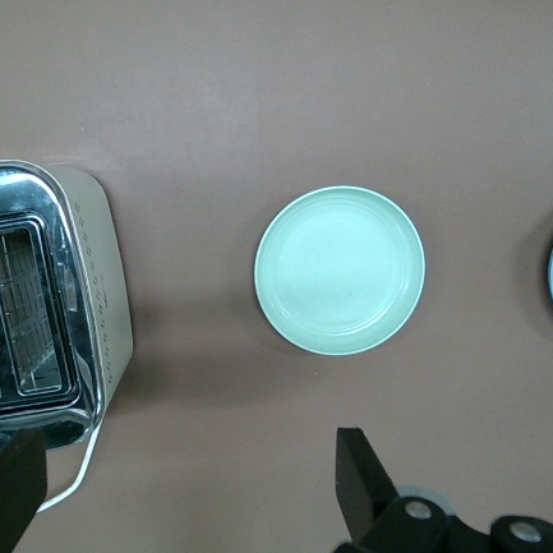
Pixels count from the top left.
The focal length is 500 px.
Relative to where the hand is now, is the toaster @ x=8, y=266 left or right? left
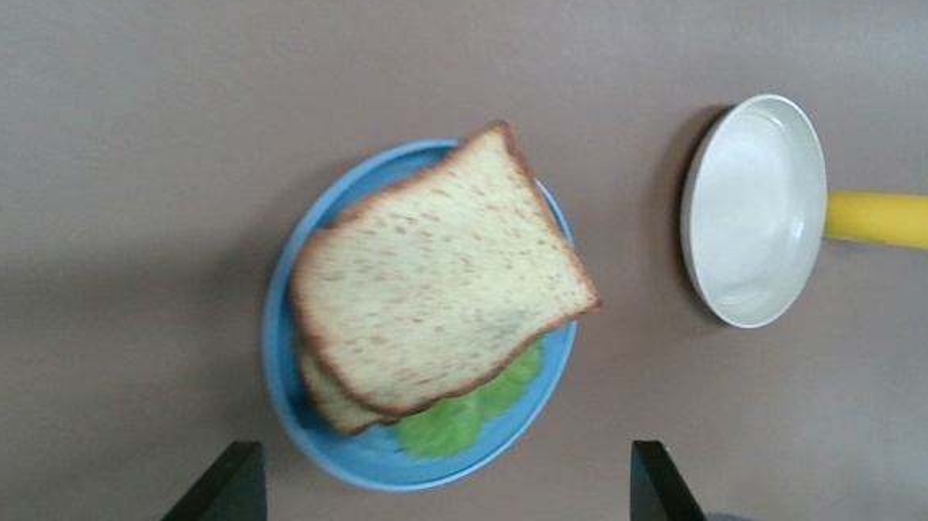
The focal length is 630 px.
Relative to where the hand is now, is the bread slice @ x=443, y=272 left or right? left
